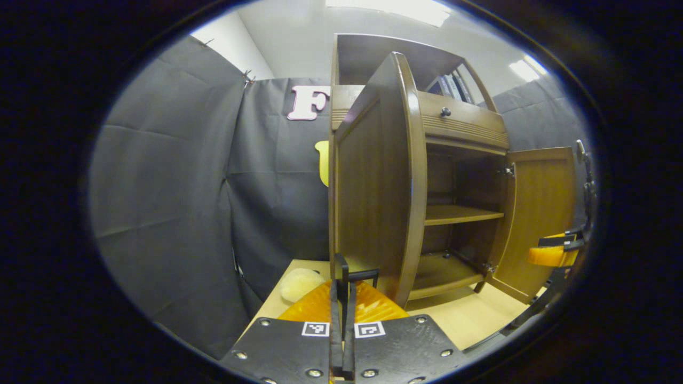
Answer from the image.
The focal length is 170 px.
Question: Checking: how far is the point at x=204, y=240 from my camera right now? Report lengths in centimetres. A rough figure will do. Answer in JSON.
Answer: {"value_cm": 55}

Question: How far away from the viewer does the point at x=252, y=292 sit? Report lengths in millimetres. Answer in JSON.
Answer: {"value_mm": 863}

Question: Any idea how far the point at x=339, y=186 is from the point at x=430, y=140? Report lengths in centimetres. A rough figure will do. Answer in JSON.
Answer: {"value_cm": 27}

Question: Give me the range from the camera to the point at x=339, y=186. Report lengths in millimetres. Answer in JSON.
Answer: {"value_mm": 372}

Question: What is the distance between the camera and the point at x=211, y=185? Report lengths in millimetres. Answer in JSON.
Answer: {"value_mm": 635}

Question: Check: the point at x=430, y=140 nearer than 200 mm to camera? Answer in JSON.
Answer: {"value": false}

